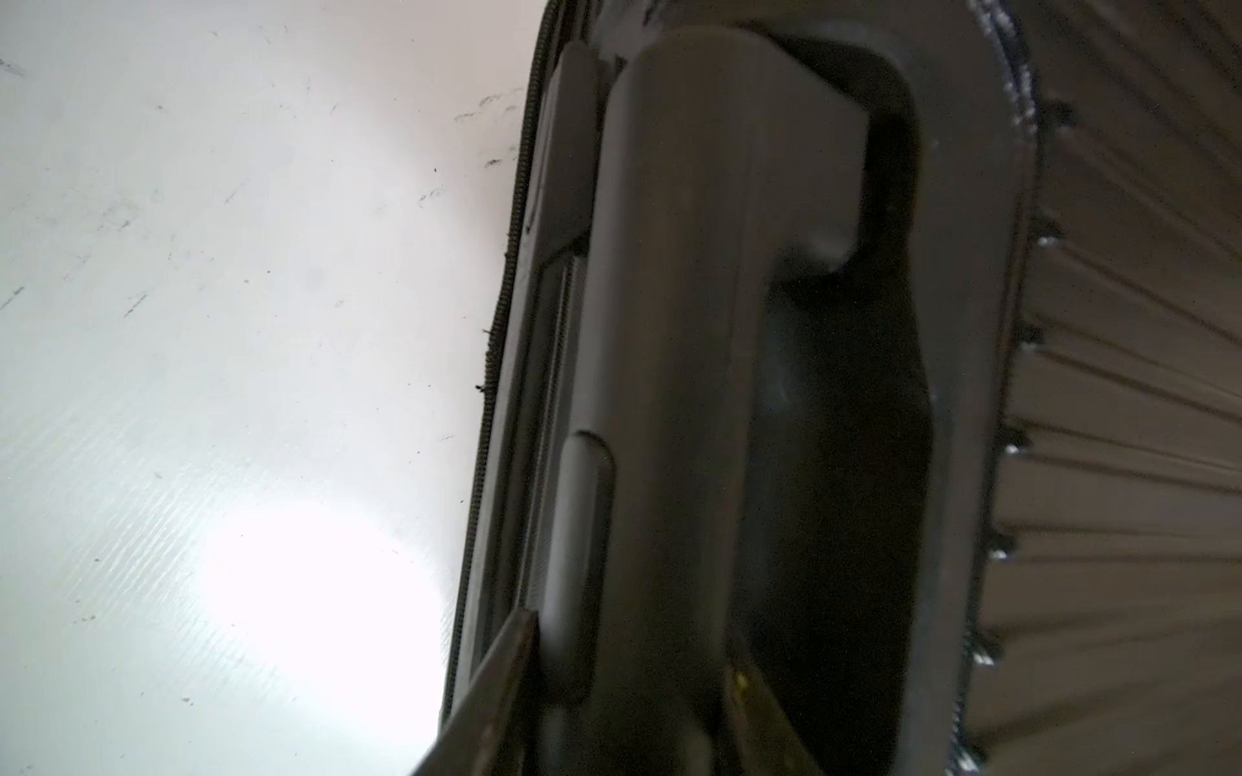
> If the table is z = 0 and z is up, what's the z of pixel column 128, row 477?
0 inches
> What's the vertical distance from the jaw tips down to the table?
7 inches
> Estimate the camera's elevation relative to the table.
10 inches
